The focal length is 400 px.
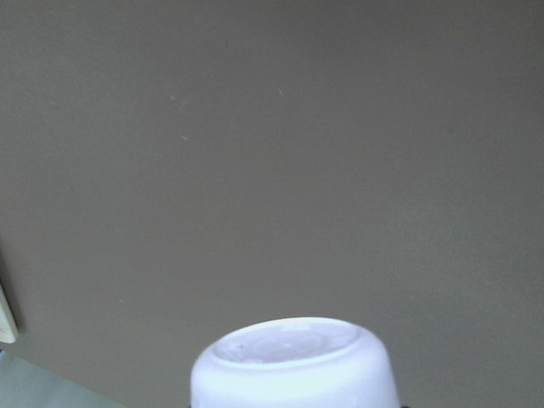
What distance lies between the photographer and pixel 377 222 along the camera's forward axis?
25.8 centimetres

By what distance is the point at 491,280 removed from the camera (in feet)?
0.838

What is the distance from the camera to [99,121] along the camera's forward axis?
0.928 feet

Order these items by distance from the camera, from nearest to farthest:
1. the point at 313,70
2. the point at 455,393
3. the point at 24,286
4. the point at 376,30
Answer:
1. the point at 376,30
2. the point at 313,70
3. the point at 455,393
4. the point at 24,286

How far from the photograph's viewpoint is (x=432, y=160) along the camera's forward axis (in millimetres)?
221

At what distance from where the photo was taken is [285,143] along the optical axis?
245mm

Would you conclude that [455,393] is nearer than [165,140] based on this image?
No

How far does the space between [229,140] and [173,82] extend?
0.049m

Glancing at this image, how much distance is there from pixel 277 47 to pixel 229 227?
143 mm

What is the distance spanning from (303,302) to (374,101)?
0.182 metres

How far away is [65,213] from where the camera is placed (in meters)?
0.363

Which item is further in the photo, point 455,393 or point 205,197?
point 455,393

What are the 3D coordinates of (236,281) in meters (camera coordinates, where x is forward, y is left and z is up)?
(0.342, 0.031, -0.065)

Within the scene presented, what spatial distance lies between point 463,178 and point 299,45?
116 millimetres

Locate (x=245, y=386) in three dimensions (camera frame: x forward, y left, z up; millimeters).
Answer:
(87, 6, -40)

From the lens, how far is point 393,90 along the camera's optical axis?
0.673 feet

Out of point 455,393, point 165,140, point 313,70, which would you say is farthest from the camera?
point 455,393

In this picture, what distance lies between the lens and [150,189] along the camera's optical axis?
1.014ft

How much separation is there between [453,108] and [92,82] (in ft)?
0.737

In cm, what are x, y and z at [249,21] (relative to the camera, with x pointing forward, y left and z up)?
(20.8, 1.2, 9.7)

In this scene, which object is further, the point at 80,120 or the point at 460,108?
the point at 80,120

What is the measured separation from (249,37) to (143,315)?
328mm

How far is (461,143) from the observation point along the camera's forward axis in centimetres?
21.0
